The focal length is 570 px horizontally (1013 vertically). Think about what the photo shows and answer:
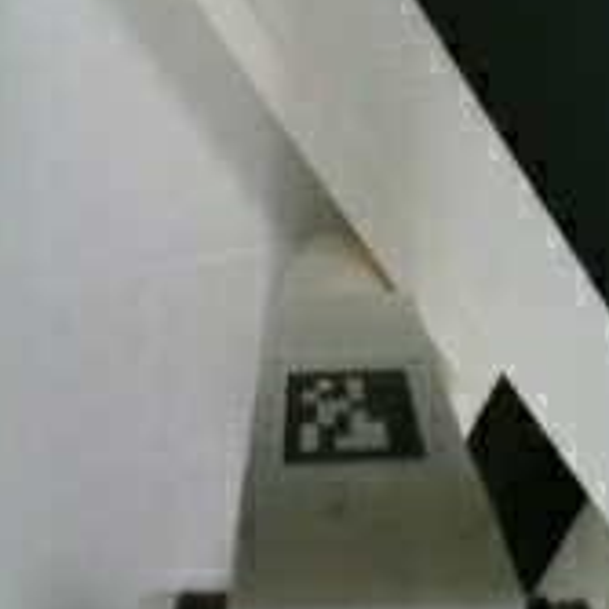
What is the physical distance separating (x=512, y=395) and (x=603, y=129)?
0.04m

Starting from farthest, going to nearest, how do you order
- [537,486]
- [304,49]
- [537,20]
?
[537,486]
[537,20]
[304,49]

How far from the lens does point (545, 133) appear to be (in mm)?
145

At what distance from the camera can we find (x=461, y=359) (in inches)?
4.88

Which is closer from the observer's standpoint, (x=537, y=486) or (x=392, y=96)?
(x=392, y=96)

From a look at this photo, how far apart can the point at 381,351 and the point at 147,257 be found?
0.07 meters

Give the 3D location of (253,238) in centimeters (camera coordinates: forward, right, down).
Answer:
(14.4, -1.3, -0.9)

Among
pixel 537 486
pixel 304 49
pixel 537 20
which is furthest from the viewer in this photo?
pixel 537 486

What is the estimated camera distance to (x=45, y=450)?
15.2cm

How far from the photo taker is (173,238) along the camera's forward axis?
0.14 meters

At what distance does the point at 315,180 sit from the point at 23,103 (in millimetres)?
69

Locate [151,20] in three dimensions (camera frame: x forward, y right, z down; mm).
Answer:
(135, -35, -37)

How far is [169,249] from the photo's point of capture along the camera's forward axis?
0.473ft

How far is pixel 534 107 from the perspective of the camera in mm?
144

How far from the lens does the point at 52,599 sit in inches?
6.26

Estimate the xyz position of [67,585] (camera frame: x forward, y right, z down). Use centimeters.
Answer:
(15.8, -6.4, 4.3)

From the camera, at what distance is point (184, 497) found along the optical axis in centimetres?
15.5

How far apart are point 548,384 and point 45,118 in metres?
0.12

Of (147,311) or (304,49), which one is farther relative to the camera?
(147,311)

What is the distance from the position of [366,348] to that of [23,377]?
10.0cm

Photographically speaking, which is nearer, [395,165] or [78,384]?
[395,165]

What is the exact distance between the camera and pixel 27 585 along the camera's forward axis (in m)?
0.16
